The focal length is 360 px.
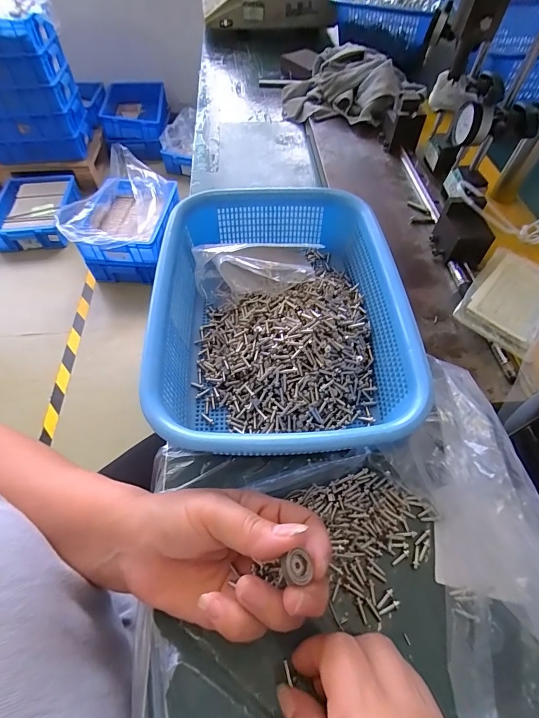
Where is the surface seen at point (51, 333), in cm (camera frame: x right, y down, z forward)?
(-82.1, -9.7, 136.0)

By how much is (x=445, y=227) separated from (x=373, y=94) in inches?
11.96

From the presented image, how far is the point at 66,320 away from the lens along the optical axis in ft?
4.521

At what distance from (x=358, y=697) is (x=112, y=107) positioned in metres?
2.698

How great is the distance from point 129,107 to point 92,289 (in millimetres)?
1268

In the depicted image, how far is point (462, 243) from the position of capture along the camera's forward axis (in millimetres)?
377

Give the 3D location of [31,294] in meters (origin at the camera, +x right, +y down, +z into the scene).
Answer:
(-0.974, -0.264, 1.478)

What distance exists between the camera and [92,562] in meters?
0.234

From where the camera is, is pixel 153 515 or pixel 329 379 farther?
pixel 329 379

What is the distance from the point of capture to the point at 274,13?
800 mm

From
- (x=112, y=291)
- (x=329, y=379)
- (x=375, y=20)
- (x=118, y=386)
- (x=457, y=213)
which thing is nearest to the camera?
(x=329, y=379)

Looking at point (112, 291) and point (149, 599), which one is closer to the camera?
point (149, 599)

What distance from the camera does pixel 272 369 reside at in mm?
304

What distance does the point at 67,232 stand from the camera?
1248mm

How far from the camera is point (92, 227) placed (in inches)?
55.36

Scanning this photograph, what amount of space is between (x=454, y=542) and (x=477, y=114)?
0.392 metres

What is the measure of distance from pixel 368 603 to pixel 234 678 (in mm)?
94

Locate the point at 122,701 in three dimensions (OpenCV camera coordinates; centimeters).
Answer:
(-9.1, 21.2, 22.3)

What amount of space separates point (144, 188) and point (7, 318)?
0.746 meters

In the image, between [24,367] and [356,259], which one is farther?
[24,367]

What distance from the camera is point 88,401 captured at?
1.111 meters

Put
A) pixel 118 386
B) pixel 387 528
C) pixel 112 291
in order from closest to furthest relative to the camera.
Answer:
pixel 387 528 → pixel 118 386 → pixel 112 291

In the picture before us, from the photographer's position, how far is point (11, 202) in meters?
1.736
